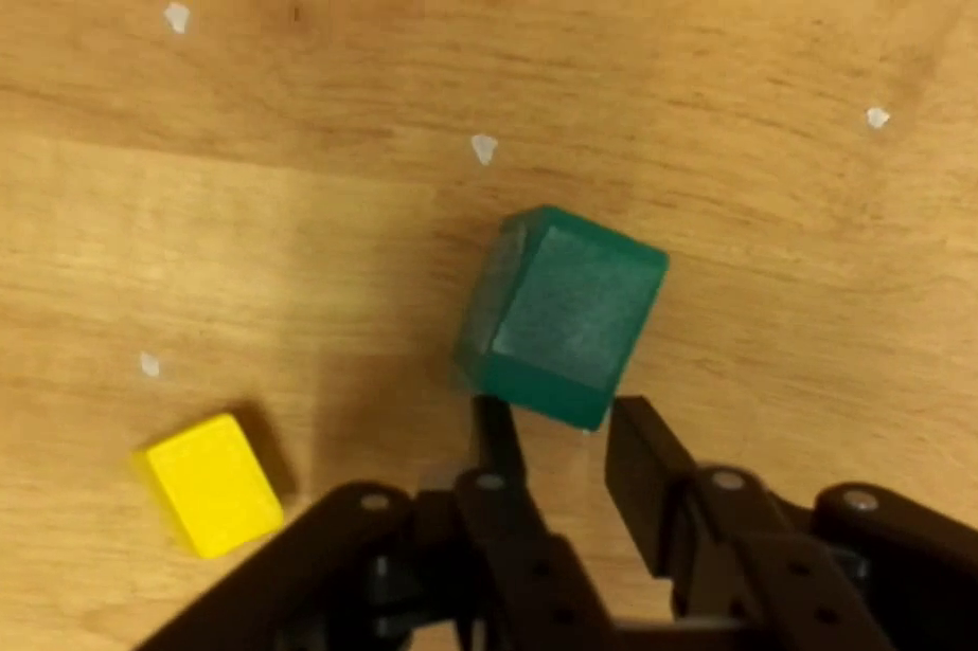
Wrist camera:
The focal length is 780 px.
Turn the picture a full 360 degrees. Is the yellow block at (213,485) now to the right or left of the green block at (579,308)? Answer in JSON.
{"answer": "left"}
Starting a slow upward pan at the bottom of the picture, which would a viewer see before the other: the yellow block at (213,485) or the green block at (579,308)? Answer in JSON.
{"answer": "the yellow block"}
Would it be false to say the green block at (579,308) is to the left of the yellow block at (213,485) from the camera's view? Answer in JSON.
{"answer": "yes"}
